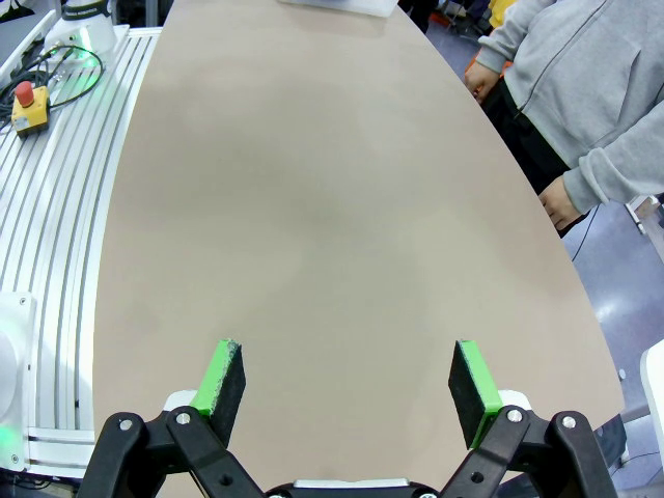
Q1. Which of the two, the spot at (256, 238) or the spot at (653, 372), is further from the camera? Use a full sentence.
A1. From the camera's viewpoint, the farther of the spot at (256, 238) and the spot at (653, 372) is the spot at (653, 372).

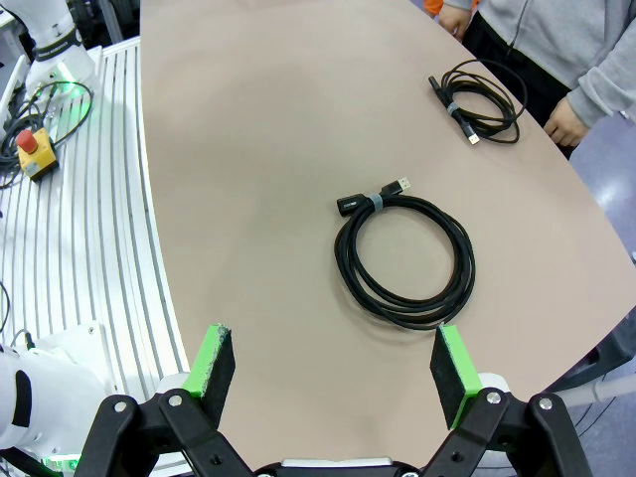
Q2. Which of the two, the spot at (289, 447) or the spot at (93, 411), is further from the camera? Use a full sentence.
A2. From the camera's viewpoint, the farther of the spot at (289, 447) and the spot at (93, 411) is the spot at (93, 411).

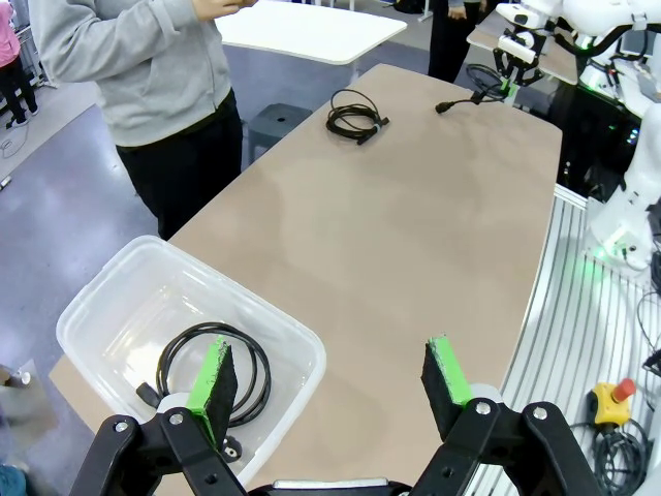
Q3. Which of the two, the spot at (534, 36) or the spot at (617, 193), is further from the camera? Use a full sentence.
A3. From the camera's viewpoint, the farther of the spot at (534, 36) and the spot at (617, 193) is the spot at (617, 193).

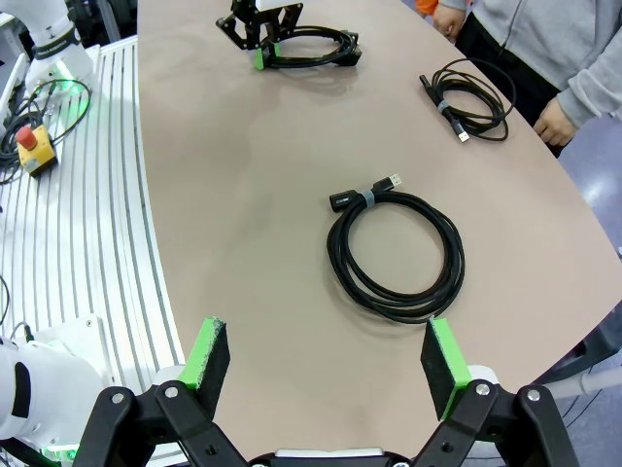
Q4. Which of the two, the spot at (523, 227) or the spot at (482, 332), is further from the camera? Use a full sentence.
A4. From the camera's viewpoint, the farther of the spot at (523, 227) and the spot at (482, 332) is the spot at (523, 227).

